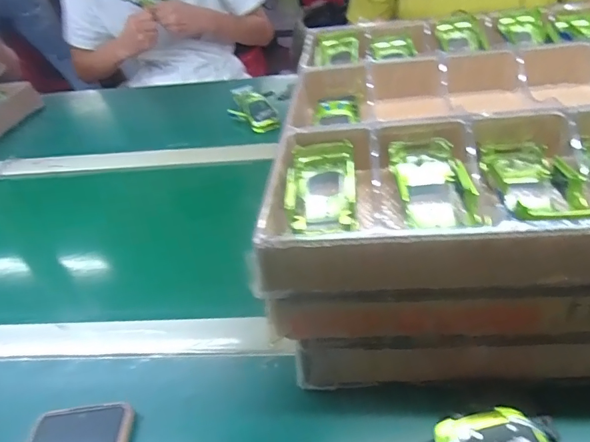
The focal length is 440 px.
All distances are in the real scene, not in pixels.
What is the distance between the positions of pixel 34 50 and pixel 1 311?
1.77 metres

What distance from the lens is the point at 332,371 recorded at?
347 mm

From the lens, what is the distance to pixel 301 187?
15.22 inches

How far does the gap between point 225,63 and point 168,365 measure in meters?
1.01

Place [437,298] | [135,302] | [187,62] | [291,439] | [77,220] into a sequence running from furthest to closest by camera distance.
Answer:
[187,62] > [135,302] > [77,220] > [291,439] > [437,298]

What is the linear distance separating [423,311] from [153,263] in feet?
2.87

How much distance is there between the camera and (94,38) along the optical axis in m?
1.17

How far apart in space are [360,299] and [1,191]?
76.6 cm

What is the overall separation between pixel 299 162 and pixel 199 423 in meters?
0.24

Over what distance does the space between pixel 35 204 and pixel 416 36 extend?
745mm

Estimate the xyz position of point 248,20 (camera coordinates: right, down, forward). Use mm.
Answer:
(-123, -541, 1185)

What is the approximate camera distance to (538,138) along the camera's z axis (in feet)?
1.22

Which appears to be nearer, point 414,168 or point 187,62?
point 414,168

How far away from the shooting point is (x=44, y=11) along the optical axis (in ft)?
6.63

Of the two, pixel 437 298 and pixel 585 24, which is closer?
pixel 437 298

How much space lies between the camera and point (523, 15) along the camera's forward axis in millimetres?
564

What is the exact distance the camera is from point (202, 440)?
1.160ft

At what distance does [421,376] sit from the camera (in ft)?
1.13

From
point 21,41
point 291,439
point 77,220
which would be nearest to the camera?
point 291,439

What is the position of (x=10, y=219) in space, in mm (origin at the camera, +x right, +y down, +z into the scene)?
(-509, -3, 821)

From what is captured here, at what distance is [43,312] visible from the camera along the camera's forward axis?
867 mm

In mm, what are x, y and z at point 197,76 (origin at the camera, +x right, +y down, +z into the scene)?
(-261, -390, 1193)
